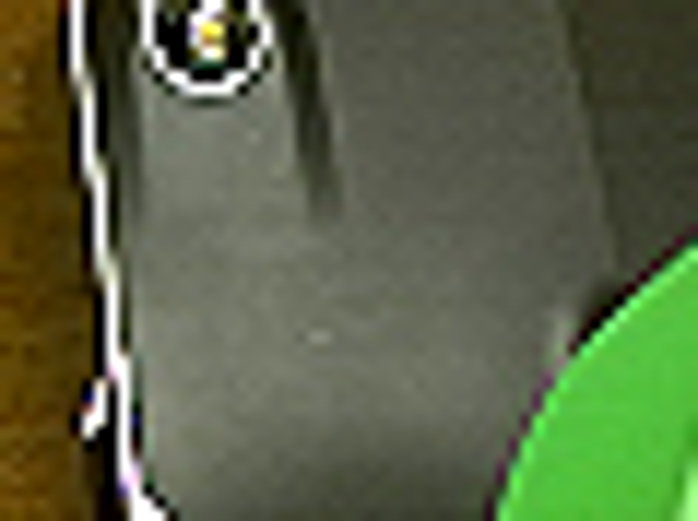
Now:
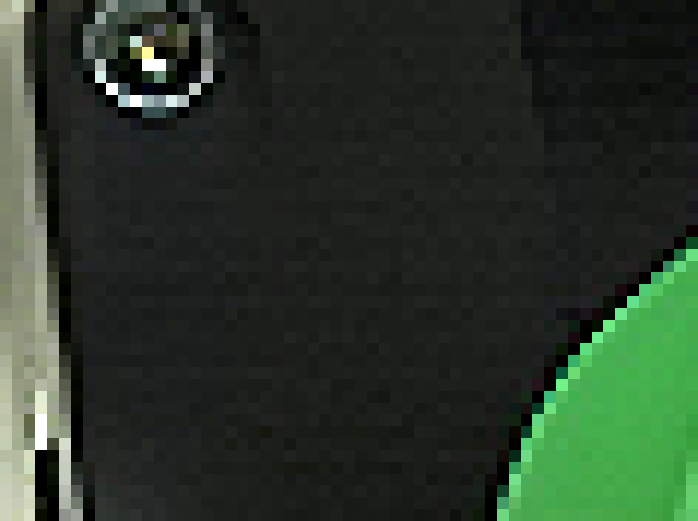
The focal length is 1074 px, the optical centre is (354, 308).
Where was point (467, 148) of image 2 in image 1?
[511, 130]
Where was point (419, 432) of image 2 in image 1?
[464, 407]
